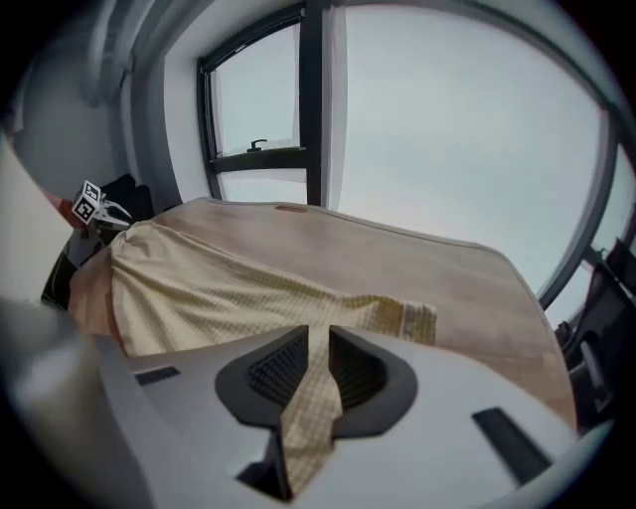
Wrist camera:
Between the point at (x=293, y=267) and the point at (x=304, y=157), how much farther out is the latter? Round it.

About 40 cm.

Between the point at (x=362, y=232) and the point at (x=305, y=123), how much farther out is the latter? Round it.

About 20 cm.

Between the point at (x=227, y=216) and the point at (x=354, y=183), how much farther out is the latter? Round it.

About 26 cm.

